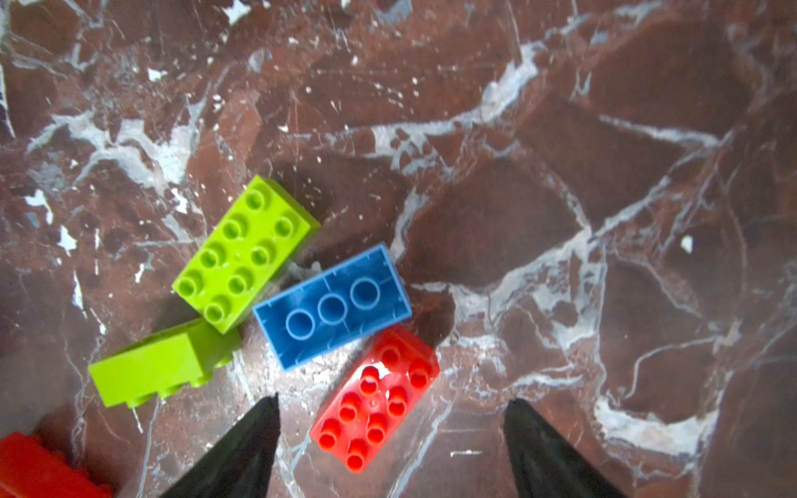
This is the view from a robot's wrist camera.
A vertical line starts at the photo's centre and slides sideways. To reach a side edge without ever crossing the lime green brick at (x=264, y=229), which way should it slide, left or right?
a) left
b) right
b) right
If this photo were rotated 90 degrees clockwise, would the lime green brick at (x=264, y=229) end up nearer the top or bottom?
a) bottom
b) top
b) top
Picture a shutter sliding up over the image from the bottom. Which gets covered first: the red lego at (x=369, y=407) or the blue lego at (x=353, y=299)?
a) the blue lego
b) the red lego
b) the red lego
